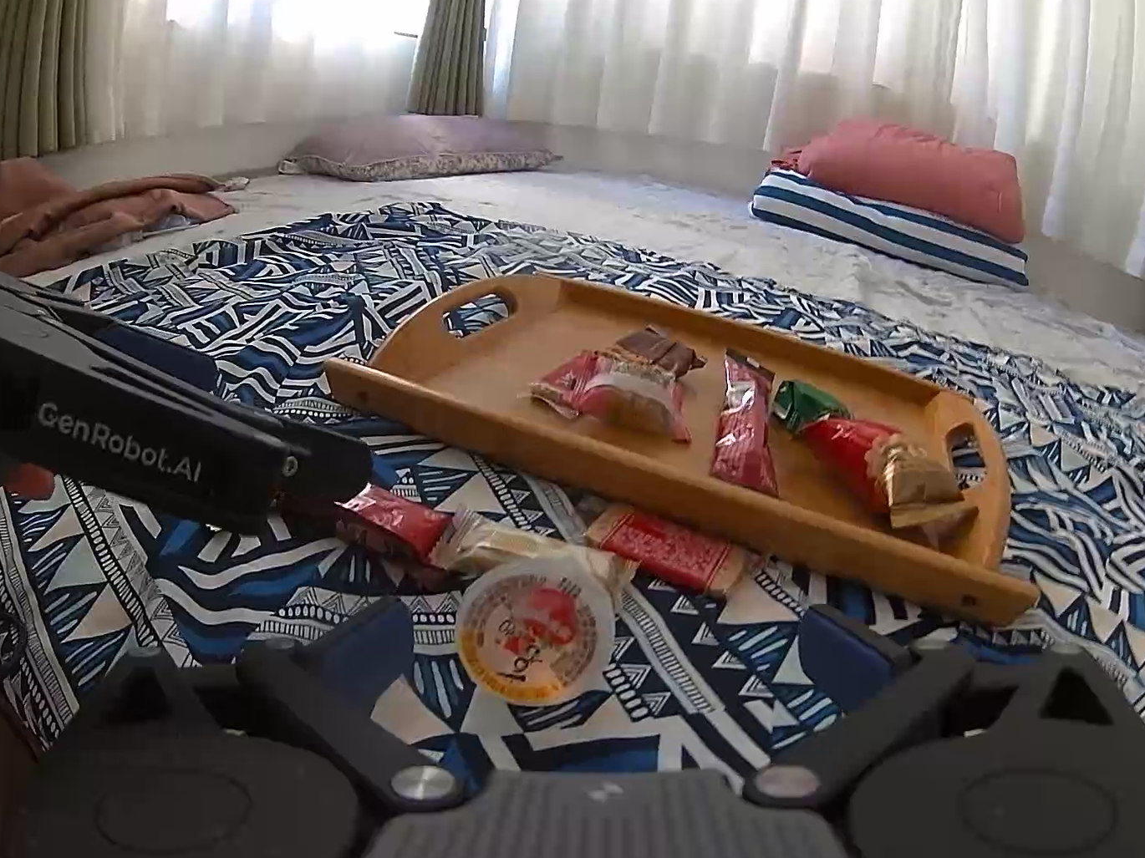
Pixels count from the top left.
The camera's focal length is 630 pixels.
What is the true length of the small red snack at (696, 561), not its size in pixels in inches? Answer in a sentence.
Lengthwise, the small red snack at (696, 561) comes in at around 2.6 in.
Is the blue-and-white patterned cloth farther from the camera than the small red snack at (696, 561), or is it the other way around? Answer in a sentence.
When the blue-and-white patterned cloth and the small red snack at (696, 561) are compared by camera distance, the farther is the blue-and-white patterned cloth.
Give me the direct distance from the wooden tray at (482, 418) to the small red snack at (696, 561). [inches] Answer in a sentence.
Taking depth into account, the wooden tray at (482, 418) and the small red snack at (696, 561) are 4.8 in apart.
